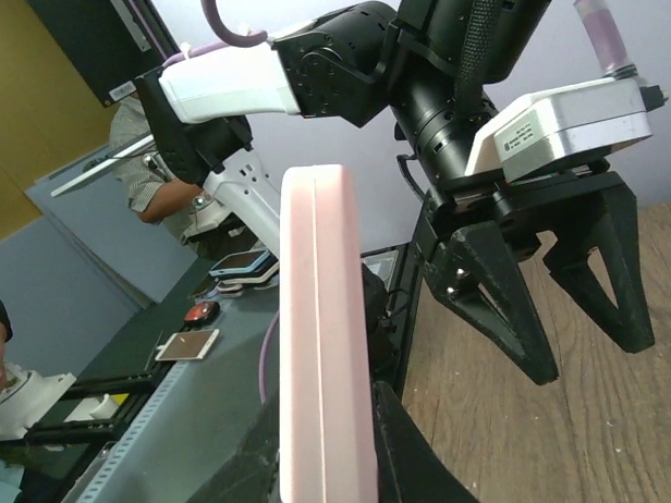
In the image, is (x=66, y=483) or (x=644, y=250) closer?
(x=644, y=250)

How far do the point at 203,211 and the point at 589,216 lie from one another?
4.742 feet

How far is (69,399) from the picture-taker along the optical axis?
3.015ft

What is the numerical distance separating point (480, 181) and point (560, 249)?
0.233 ft

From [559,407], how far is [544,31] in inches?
19.33

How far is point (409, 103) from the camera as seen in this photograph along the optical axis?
0.881 ft

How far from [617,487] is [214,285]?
2.802 ft

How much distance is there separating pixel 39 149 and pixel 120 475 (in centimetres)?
334.1

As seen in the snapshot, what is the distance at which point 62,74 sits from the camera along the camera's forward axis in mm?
3316

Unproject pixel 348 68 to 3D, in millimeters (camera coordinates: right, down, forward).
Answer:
(8, -114, 264)

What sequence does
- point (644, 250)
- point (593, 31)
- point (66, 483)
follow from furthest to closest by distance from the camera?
1. point (66, 483)
2. point (644, 250)
3. point (593, 31)

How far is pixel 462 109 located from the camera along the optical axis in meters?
0.244

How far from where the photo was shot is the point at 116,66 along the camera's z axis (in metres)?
0.849

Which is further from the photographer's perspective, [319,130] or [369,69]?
[319,130]

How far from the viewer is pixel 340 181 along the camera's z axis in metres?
0.073

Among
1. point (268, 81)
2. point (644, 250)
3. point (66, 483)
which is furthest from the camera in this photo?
point (66, 483)

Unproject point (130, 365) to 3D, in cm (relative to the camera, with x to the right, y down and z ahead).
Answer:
(-134.5, 74.6, 276.1)

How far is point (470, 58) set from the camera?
22.3cm

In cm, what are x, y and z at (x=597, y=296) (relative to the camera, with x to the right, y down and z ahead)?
(13.8, 2.4, 22.2)

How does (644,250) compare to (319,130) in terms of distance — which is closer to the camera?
(644,250)

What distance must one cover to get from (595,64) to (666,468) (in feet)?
1.671

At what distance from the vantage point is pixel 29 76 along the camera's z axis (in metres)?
3.147

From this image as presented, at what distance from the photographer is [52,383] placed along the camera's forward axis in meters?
0.913
